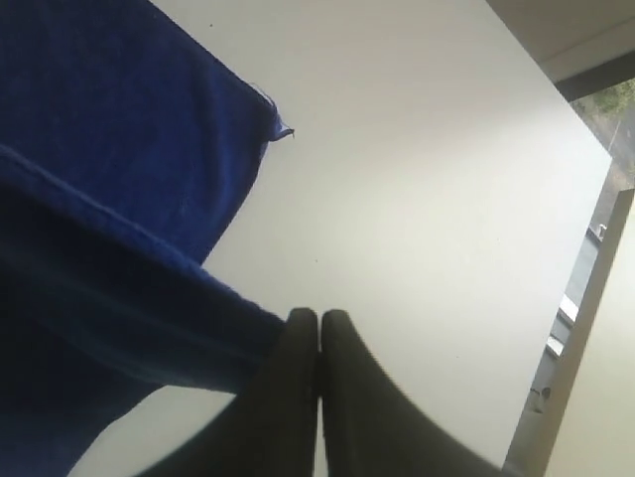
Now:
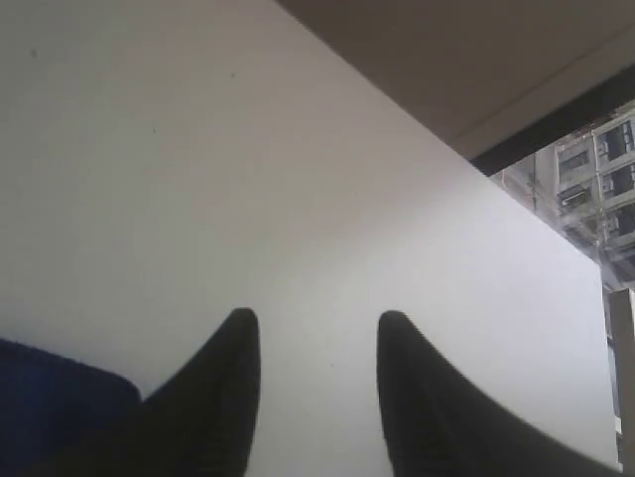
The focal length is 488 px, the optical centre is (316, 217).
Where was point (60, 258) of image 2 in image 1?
[258, 26]
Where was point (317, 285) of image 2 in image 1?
[388, 88]
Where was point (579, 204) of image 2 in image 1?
out of view
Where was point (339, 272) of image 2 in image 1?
[403, 86]
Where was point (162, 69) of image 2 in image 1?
out of view
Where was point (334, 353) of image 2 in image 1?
[389, 128]
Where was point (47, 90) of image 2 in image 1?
out of view
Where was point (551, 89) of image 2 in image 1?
out of view
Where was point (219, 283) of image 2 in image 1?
[332, 67]
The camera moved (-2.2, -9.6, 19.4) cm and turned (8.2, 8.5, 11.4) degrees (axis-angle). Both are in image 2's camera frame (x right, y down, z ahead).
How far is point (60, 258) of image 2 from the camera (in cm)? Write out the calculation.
Same point in image 1: (258, 26)
Lens distortion: small
Corrected for the turn = (258, 26) rotated by (-8.2, -8.5, -11.4) degrees = (157, 119)
Shift in y = 119 - 258 = -139 px
Pixels from centre = 119 - 217 = -98 px
Depth = (focal length * move down - pixels from centre * move ahead) / shift = (488 * (-9.6) - (-98) * 19.4) / (-139) = (-4684.8 - (-1901.2)) / (-139) = -2783.6 / (-139) = 20.0 cm
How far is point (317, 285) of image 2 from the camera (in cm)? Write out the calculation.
Same point in image 1: (388, 88)
Lens distortion: small
Corrected for the turn = (388, 88) rotated by (-8.2, -8.5, -11.4) degrees = (295, 157)
Shift in y = 157 - 285 = -128 px
Pixels from centre = 157 - 217 = -60 px
Depth = (focal length * move down - pixels from centre * move ahead) / shift = (488 * (-9.6) - (-60) * 19.4) / (-128) = (-4684.8 - (-1164)) / (-128) = -3520.8 / (-128) = 27.5 cm
